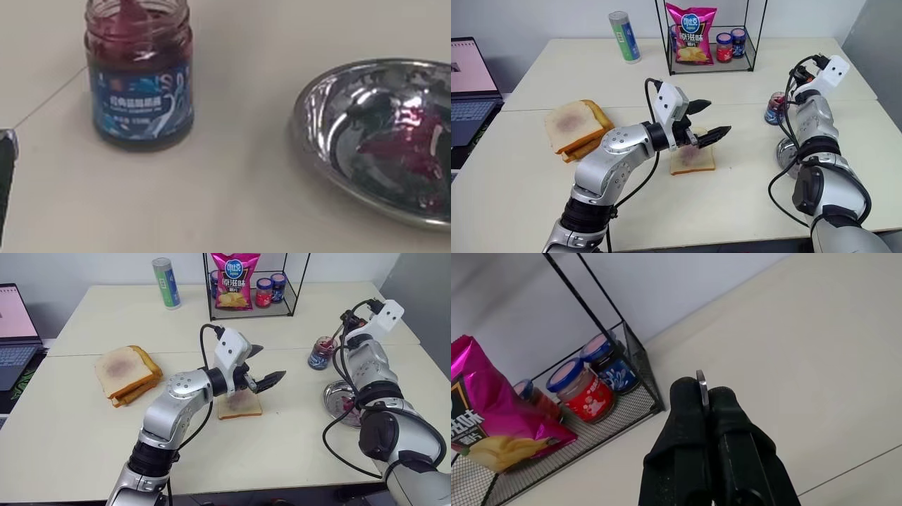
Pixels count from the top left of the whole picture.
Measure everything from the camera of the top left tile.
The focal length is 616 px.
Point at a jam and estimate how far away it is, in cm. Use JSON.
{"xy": [139, 37], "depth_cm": 29.9}
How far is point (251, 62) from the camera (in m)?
0.413
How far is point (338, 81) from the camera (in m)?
0.350
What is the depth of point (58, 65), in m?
0.415
